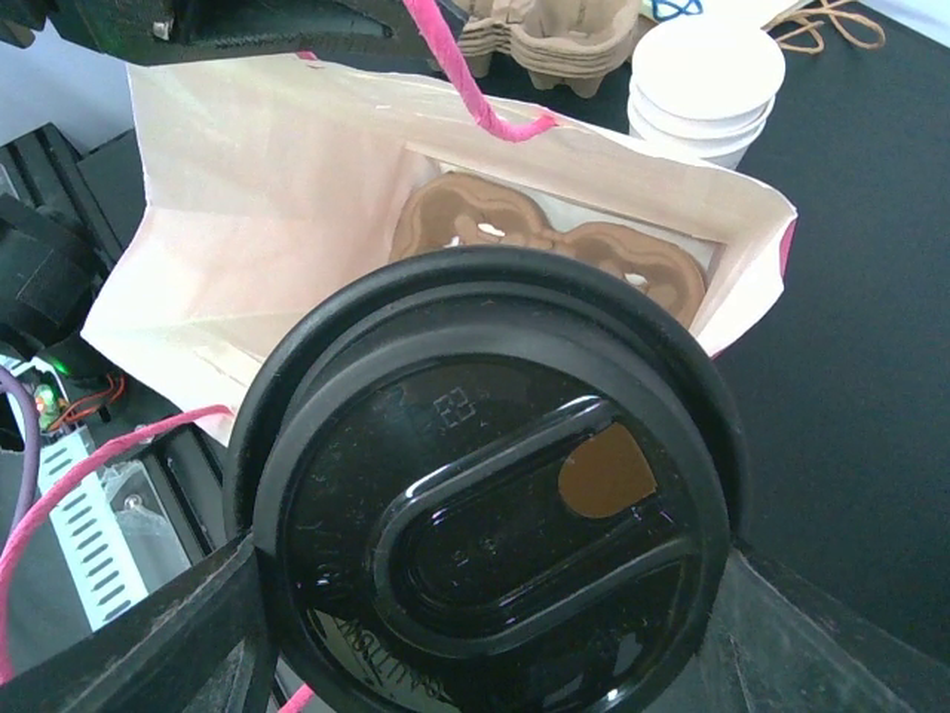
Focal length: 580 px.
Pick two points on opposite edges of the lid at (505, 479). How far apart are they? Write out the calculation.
Physical size ≈ 8.8 cm
Edges: (227, 479), (736, 479)
Size in pixels = 736 - 227 = 509 px
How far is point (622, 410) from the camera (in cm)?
8.3
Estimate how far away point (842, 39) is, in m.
0.547
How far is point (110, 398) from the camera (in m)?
0.434
